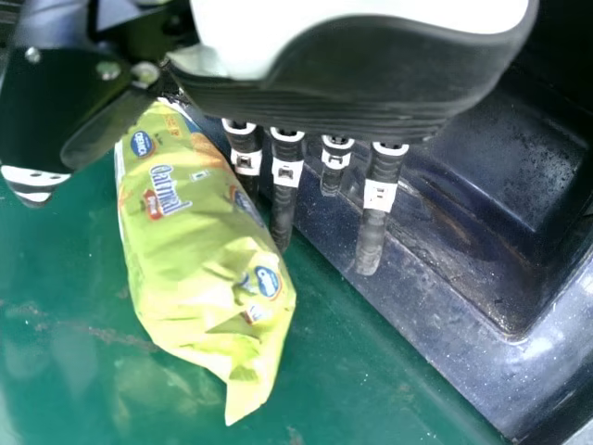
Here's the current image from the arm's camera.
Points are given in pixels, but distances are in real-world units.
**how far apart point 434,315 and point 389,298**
2.3 centimeters

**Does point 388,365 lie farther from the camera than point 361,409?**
yes

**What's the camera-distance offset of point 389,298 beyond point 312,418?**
5.9 centimeters

